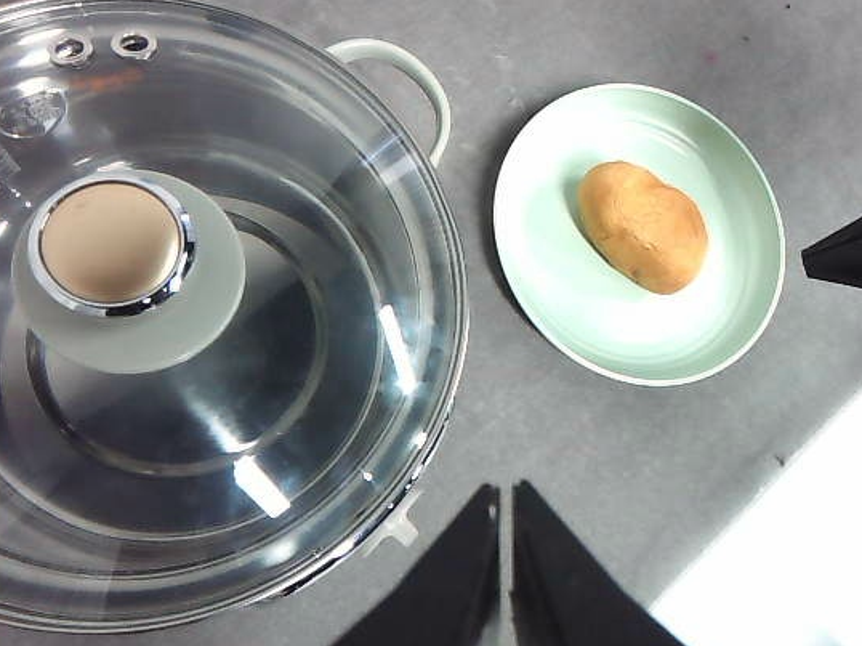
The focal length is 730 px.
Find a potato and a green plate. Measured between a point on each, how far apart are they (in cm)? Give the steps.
Potato: at (640, 220), depth ≈ 45.2 cm
Green plate: at (635, 335), depth ≈ 48.1 cm
Gap across the image ≈ 7.2 cm
Depth gap = 48.1 - 45.2 = 2.9 cm
Distance = √(gap across the image² + depth gap²) = √(7.2² + 2.9²) = 7.8 cm
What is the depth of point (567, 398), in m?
0.46
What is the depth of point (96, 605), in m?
0.25
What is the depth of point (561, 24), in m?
0.52
